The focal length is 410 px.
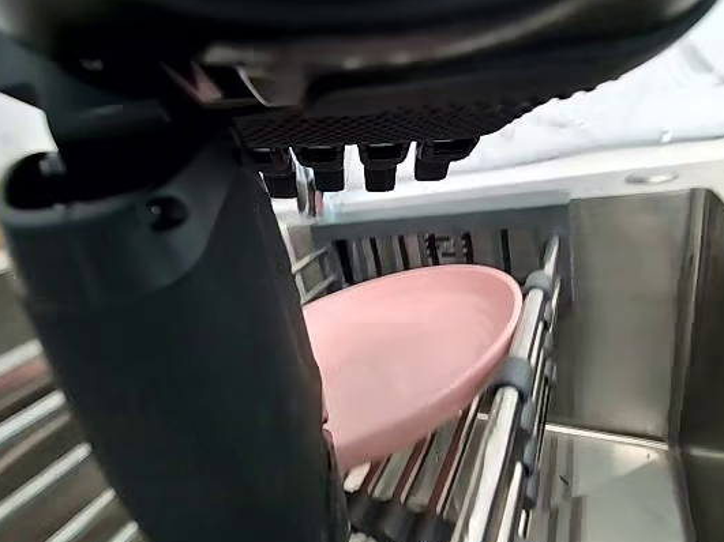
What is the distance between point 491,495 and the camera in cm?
10.3

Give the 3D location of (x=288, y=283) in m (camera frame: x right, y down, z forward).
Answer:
(-0.013, 0.002, 0.075)

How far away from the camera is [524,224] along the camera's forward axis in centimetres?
30.2

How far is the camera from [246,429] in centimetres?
6.4

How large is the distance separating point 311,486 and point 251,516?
0.014 m

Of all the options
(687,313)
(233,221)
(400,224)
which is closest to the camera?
(233,221)

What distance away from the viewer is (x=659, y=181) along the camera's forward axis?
0.900 ft

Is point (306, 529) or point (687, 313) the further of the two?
point (687, 313)

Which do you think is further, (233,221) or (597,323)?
(597,323)

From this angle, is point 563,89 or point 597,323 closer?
point 563,89

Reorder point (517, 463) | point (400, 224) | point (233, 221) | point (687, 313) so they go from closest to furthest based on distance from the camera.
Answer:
point (233, 221) < point (517, 463) < point (687, 313) < point (400, 224)

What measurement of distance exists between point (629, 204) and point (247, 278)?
0.282 meters

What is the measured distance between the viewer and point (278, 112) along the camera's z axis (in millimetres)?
67

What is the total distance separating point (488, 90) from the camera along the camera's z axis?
6.1 cm

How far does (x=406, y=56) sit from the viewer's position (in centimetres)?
5.3

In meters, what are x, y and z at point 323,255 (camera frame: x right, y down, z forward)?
(-0.037, -0.015, 0.399)

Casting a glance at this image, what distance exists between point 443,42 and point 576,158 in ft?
1.372

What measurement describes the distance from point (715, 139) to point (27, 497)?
1.766 feet

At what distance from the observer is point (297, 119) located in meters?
0.069

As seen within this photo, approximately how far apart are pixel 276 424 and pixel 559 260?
278mm

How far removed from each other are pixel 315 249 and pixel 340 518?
0.321 meters

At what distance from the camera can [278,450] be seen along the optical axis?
70 millimetres

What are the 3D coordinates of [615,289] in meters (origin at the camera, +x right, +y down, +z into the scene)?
(0.171, 0.012, 0.286)
